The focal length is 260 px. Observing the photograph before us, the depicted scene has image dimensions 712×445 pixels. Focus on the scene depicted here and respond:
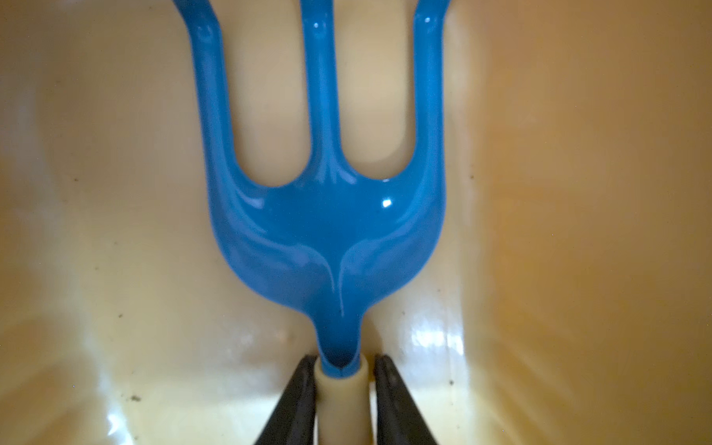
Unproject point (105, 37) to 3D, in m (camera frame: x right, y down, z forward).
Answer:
(-0.071, -0.049, 0.072)

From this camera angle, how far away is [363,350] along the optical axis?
0.09 m

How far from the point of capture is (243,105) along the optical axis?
77 millimetres

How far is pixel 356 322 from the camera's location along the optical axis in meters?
0.08

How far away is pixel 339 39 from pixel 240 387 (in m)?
0.11

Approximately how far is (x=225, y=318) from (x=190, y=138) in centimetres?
5.4

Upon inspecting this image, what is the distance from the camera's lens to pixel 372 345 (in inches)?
3.62

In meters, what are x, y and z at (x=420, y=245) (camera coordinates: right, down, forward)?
(0.020, 0.007, 0.082)

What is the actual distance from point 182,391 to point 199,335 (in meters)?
0.02

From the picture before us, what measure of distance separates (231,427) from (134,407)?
1.32 inches

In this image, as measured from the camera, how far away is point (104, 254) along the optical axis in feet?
0.27

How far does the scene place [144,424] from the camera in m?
0.09

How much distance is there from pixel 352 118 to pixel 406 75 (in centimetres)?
2.0

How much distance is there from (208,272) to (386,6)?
0.302 ft

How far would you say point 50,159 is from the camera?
0.07m

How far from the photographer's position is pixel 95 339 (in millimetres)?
84

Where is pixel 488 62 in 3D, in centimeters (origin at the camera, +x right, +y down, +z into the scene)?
(3.8, -4.3, 7.7)

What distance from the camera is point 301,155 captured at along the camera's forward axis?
77mm
